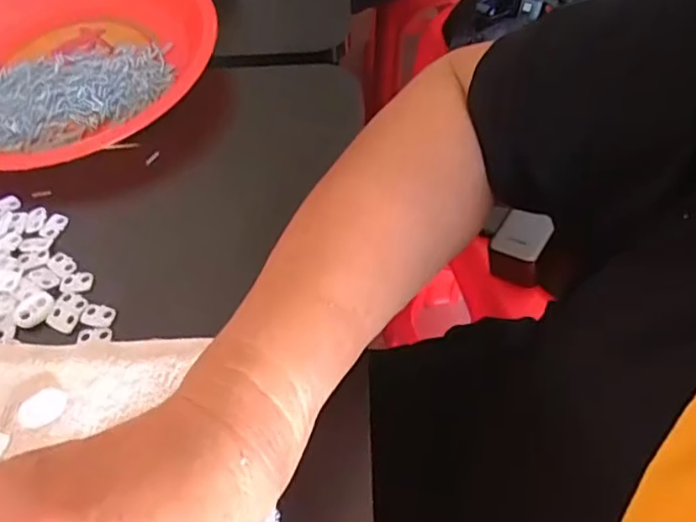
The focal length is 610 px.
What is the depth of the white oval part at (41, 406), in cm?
29.2
